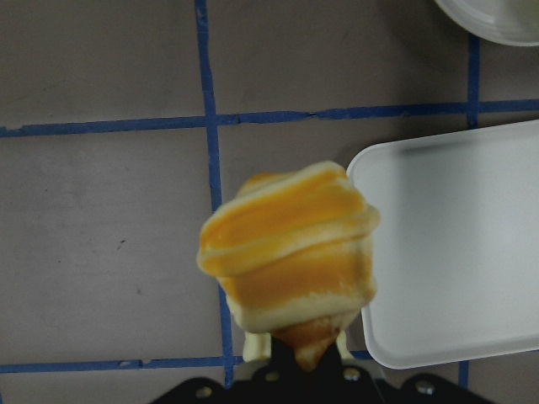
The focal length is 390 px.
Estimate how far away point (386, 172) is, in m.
0.361
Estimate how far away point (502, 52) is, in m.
0.344
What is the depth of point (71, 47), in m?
0.346
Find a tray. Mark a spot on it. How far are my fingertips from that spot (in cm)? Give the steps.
Where the fingertips would meet: at (300, 345), depth: about 16.0 cm
Tray: at (456, 195), depth: about 36.5 cm
Ahead = object depth - fingertip depth = 36.5 - 16.0 = 20.5 cm
Right of the fingertips: about 15.9 cm
Down from the fingertips: about -6.3 cm
Total distance = sqrt(ahead^2 + right^2 + down^2) = sqrt(20.5^2 + 15.9^2 + (-6.3)^2) = 26.7 cm
